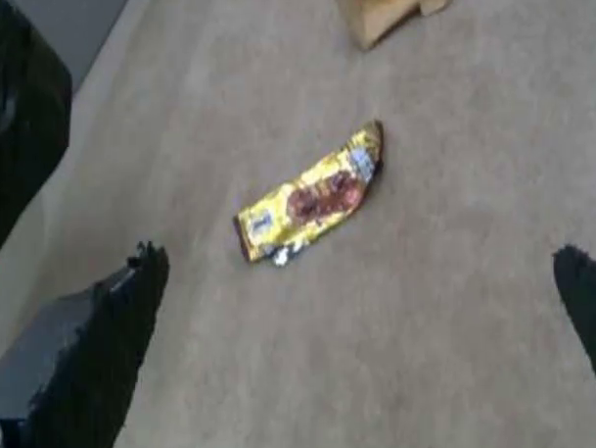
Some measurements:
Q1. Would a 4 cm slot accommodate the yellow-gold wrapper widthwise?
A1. No.

